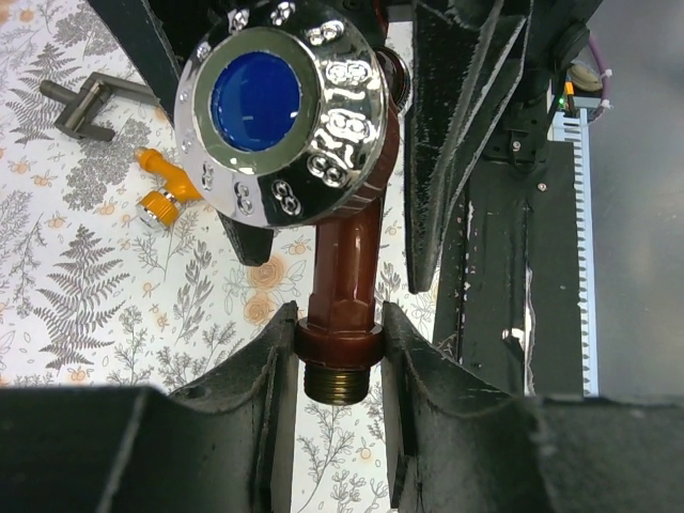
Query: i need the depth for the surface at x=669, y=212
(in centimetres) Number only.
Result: 43.5
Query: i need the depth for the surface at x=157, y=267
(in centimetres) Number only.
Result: 44.7
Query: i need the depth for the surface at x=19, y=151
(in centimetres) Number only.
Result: 50.4
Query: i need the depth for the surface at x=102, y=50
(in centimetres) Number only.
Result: 54.8
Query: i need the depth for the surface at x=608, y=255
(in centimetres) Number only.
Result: 42.4
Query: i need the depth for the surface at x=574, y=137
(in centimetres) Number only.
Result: 46.8
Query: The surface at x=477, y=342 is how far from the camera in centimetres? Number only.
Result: 40.2
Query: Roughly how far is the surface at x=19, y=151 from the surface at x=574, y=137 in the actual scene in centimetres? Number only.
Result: 65.5
